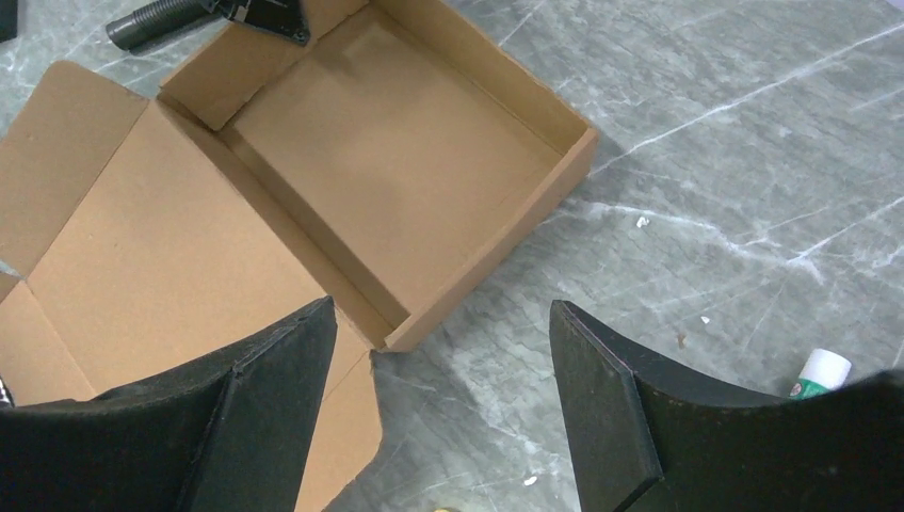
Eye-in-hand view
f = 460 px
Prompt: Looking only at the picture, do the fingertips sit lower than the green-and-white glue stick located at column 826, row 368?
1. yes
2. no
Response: 2.

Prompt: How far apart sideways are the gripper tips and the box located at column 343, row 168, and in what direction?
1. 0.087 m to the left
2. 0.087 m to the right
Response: 1.

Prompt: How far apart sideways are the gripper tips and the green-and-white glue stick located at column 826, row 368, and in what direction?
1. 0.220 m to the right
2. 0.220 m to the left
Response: 1.

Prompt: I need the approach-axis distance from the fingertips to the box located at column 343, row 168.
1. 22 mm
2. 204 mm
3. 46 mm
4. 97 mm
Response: 2.

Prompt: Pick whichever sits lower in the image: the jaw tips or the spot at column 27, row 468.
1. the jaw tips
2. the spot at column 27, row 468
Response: 2.

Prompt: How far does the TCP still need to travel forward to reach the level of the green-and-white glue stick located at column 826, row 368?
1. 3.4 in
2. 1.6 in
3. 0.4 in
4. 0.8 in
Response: 2.

